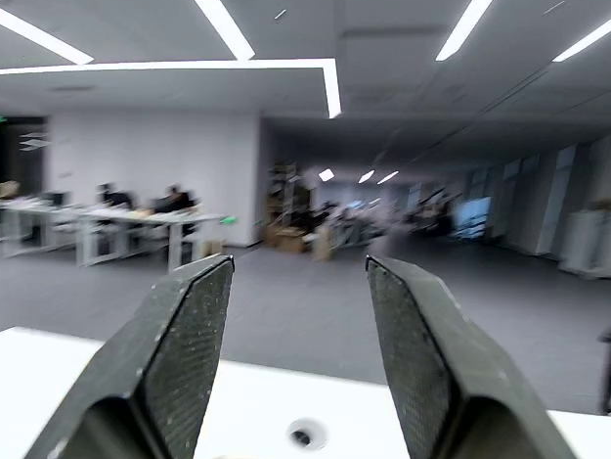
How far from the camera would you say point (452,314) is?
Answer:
Roughly 6.2 cm.
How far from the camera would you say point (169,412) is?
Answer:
Roughly 6.3 cm.
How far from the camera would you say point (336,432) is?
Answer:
Roughly 39.4 cm.
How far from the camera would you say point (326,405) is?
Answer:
Roughly 44.3 cm.
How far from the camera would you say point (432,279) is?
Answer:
Roughly 7.4 cm.
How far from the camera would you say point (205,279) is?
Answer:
Roughly 7.7 cm.
